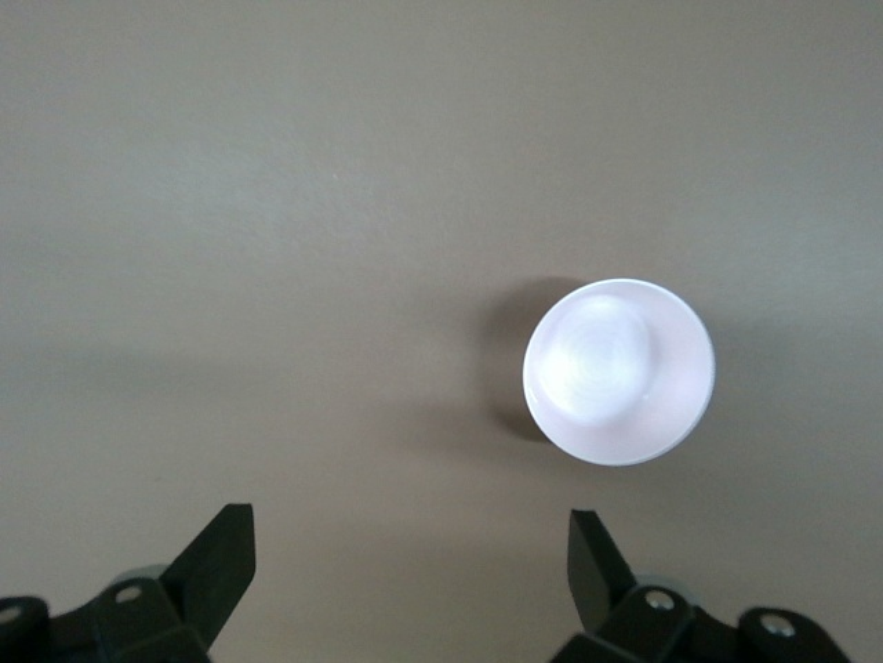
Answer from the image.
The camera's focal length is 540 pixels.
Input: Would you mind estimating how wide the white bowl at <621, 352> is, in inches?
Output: Probably around 4.8 in.
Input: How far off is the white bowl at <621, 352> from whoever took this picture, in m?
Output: Maybe 0.370 m.
